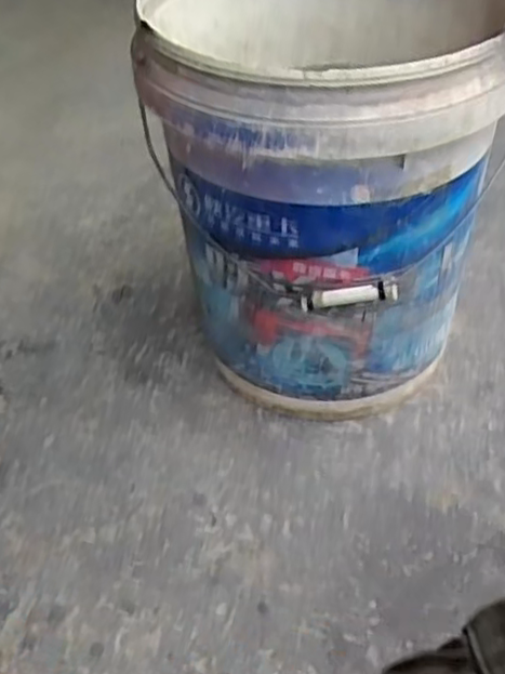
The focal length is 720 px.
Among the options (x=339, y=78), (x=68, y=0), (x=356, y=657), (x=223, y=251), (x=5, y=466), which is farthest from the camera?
(x=68, y=0)

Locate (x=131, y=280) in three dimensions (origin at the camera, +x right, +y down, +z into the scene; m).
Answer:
(-0.147, -0.068, 0.896)

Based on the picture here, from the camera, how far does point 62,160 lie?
43.90 inches

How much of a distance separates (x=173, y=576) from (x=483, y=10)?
0.558 meters

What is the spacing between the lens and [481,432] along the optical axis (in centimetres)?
69.8

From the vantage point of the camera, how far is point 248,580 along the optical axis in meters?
0.599

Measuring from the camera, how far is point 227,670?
544 mm

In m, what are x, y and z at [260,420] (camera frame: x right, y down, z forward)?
(0.008, 0.085, 0.727)

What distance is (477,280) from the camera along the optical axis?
34.47 inches

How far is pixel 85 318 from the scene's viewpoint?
857 millimetres

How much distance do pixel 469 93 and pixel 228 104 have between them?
0.543 feet

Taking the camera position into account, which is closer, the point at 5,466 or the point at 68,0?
the point at 5,466

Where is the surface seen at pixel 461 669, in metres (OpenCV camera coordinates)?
(0.070, 0.111, 0.231)

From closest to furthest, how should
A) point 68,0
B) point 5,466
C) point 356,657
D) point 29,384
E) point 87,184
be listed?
point 356,657 → point 5,466 → point 29,384 → point 87,184 → point 68,0

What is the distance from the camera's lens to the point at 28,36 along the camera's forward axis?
1361mm

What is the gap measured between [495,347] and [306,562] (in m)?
0.340

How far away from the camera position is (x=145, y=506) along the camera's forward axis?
0.663 meters

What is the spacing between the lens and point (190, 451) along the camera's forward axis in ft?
2.320

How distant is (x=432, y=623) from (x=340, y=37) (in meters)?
0.532

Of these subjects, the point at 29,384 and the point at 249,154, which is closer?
the point at 249,154

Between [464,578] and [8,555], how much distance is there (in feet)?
1.286

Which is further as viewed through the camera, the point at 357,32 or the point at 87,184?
the point at 87,184

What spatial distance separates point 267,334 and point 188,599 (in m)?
0.238
